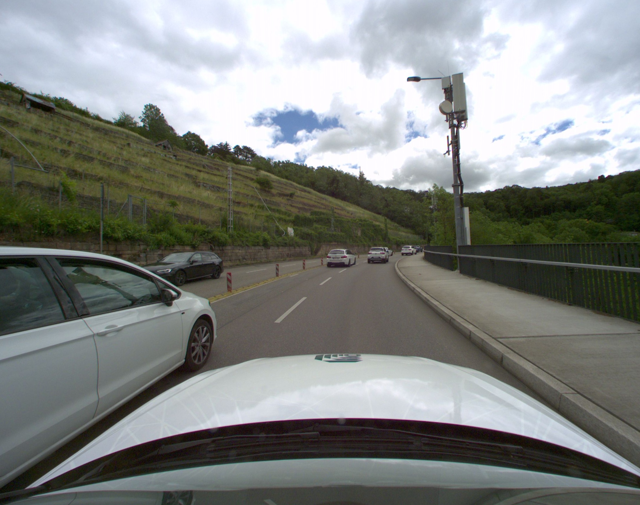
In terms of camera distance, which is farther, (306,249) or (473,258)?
(306,249)

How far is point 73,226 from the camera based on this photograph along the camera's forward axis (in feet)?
40.2

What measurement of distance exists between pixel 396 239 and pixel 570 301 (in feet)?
236

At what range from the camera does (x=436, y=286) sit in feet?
30.5

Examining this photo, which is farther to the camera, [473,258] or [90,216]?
[90,216]

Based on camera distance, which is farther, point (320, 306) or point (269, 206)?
point (269, 206)

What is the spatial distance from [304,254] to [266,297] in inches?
1174

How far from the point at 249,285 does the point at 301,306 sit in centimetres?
442

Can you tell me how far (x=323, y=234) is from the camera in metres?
45.8

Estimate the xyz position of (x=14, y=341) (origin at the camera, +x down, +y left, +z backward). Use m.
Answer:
(0.50, 1.74, -1.71)

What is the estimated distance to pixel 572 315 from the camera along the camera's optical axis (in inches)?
194

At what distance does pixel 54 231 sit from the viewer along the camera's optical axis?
11364mm

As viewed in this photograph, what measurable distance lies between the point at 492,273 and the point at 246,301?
8110 mm

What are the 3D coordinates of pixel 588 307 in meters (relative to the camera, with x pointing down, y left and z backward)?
(1.07, -5.26, -5.26)

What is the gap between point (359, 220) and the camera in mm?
67491

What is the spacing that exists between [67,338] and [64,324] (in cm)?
12

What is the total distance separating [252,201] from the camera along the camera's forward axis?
46149mm

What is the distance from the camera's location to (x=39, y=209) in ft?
36.4

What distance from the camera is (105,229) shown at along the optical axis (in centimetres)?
1384

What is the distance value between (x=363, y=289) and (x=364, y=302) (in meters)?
2.38

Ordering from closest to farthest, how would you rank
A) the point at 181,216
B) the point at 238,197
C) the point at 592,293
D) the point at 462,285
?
1. the point at 592,293
2. the point at 462,285
3. the point at 181,216
4. the point at 238,197

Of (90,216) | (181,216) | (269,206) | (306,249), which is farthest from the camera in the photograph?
(269,206)

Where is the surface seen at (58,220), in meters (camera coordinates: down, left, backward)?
(-1.27, 10.30, -11.70)
